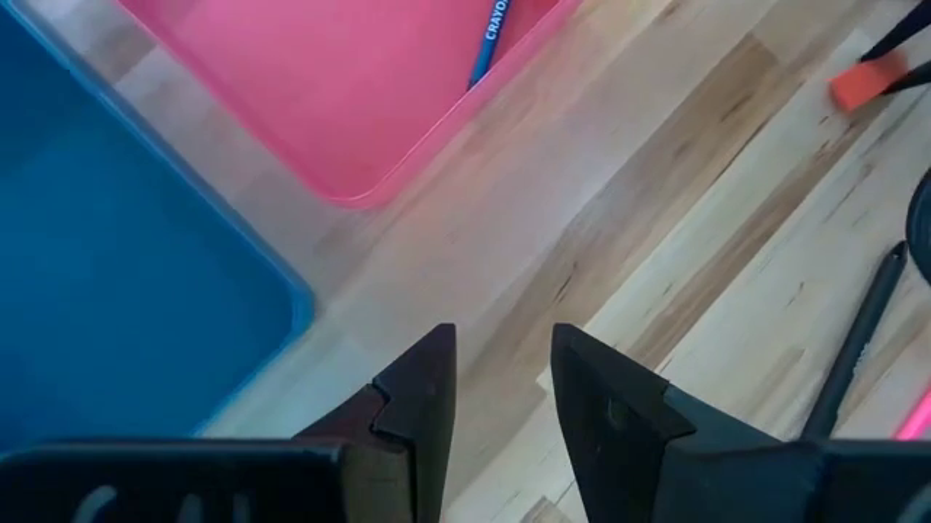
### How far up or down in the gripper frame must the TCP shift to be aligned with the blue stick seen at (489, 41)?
up by 8.2 centimeters

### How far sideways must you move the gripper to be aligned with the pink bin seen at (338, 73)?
left by 8.0 centimeters

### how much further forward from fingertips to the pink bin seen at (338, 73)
17.4 centimeters

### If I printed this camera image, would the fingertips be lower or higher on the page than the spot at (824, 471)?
higher

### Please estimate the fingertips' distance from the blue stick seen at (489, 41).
19.5 centimeters

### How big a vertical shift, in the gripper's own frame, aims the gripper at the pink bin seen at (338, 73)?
up by 6.7 centimeters

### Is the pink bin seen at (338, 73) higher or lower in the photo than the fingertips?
higher

